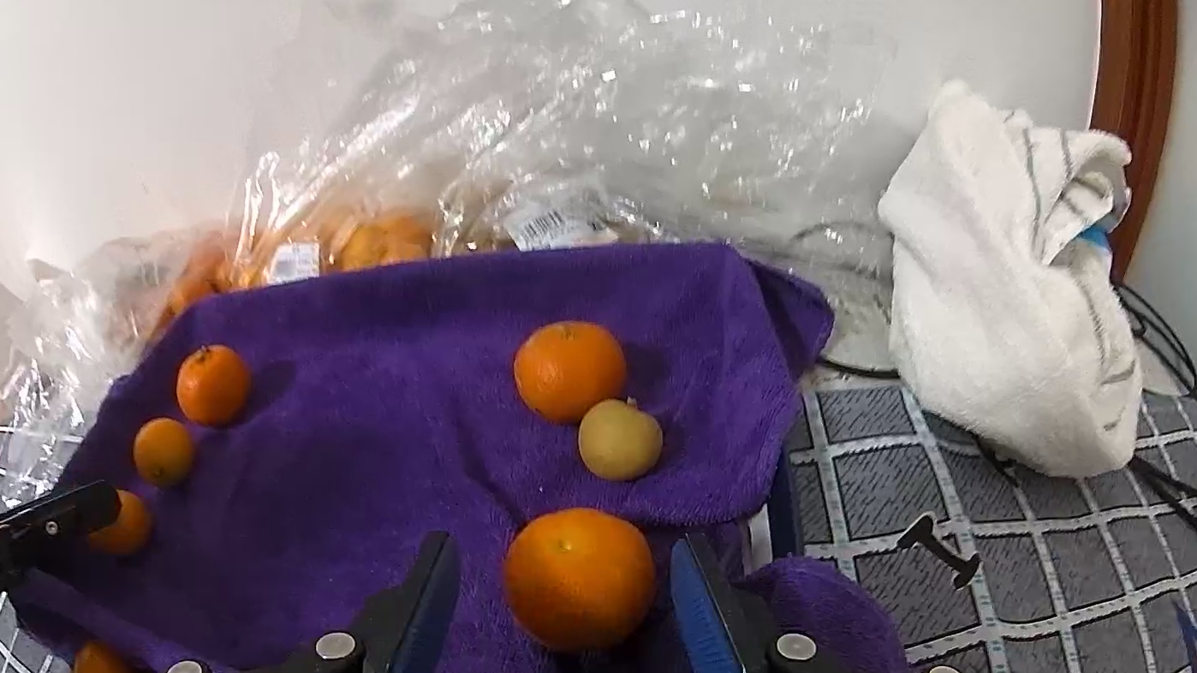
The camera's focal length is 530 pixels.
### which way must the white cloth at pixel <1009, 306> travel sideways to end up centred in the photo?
left

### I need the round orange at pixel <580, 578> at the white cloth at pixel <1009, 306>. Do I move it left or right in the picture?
right

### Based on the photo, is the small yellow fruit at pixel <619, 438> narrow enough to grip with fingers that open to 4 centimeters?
yes

